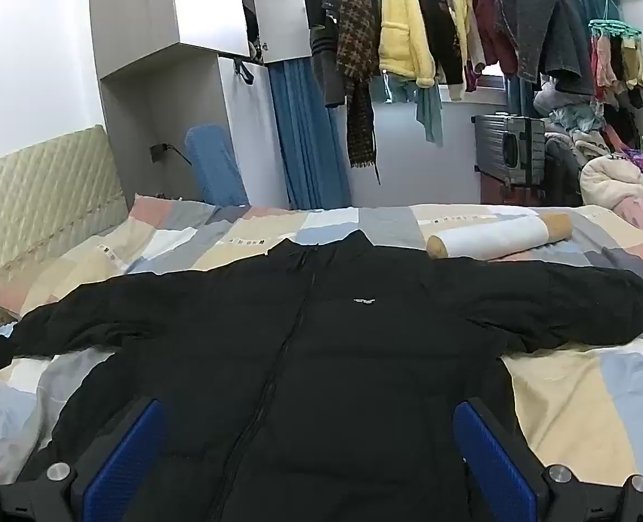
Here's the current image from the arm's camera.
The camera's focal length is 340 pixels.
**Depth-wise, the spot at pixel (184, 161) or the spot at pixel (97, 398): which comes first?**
the spot at pixel (97, 398)

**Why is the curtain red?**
It isn't red; it's blue.

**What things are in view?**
Jacket, bed, roll, hanging clothes, suitcase, curtain, cabinet, gripper

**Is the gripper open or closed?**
The gripper is open.

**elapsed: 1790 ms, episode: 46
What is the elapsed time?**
1790 ms

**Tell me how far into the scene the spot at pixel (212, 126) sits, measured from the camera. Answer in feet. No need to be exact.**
5 feet

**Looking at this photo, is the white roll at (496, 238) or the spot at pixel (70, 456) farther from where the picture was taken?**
the white roll at (496, 238)

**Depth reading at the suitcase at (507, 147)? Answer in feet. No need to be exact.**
5 feet

